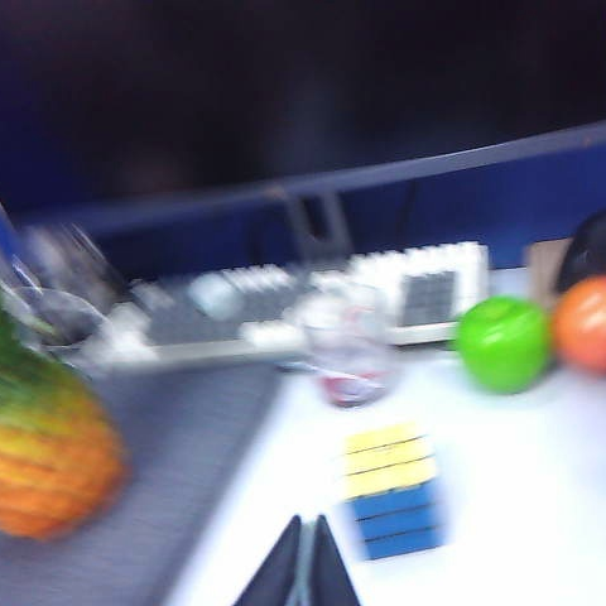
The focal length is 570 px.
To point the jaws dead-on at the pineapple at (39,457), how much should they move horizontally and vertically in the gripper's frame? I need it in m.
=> 0.218 m to the left; 0.218 m down
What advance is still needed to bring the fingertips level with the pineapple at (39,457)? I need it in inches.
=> roughly 8.5 in
